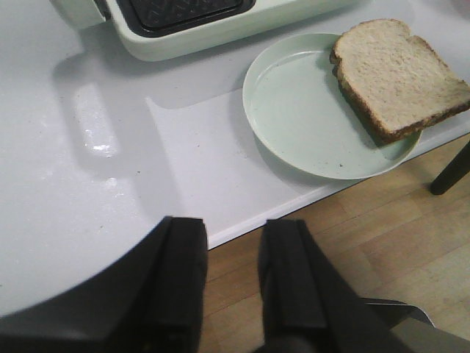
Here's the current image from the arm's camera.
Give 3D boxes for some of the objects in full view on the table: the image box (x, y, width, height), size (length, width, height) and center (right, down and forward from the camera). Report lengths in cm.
- light green plate: [243, 34, 178, 145]; [17.6, 13.6, 1.7]; [8.4, -6.9, 37.2] cm

